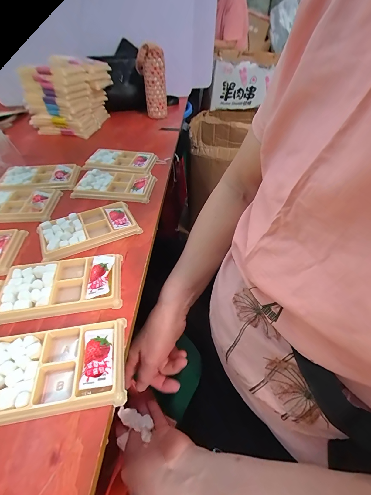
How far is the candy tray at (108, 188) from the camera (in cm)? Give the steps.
Edges: (77, 183), (153, 188)
Real size ≈ 13.9 cm
Apparent size = sqrt((153 - 77)^2 + (188 - 183)^2) = 76 px
Focal length ≈ 240 px
Distance from the camera = focal length * real size / apparent size = 240 * 13.9 / 76 = 43.9 cm
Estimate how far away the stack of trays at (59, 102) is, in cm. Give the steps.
Edges: (20, 82), (112, 82)
Real size ≈ 23.9 cm
Apparent size = 112 - 20 = 92 px
Distance from the camera = focal length * real size / apparent size = 240 * 23.9 / 92 = 62.3 cm
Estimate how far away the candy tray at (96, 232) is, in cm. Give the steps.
Edges: (40, 245), (132, 215)
Real size ≈ 14.4 cm
Apparent size = sqrt((132 - 40)^2 + (245 - 215)^2) = 97 px
Distance from the camera = focal length * real size / apparent size = 240 * 14.4 / 97 = 35.6 cm
